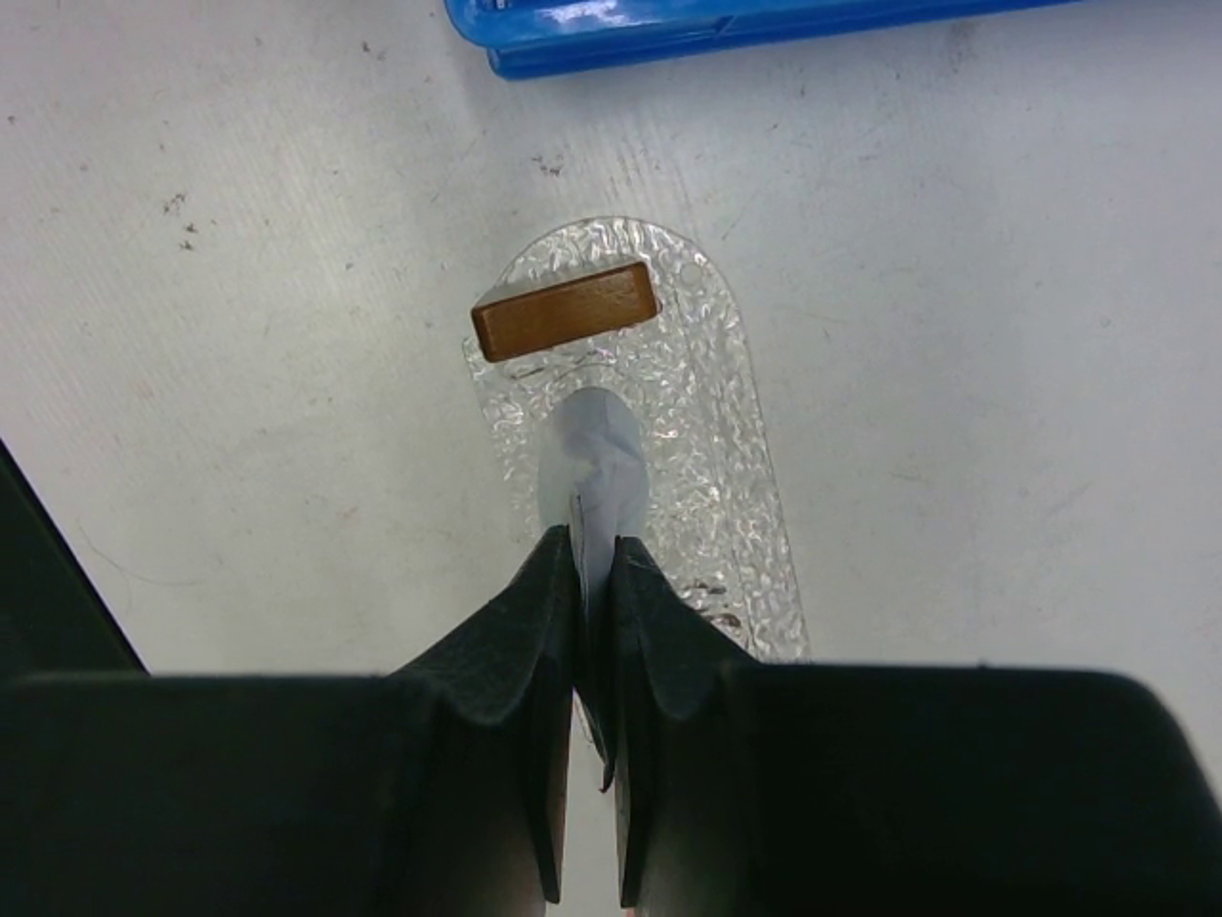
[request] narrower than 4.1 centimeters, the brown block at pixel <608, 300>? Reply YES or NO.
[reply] YES
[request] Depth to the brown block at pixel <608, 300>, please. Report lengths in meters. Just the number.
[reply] 0.242
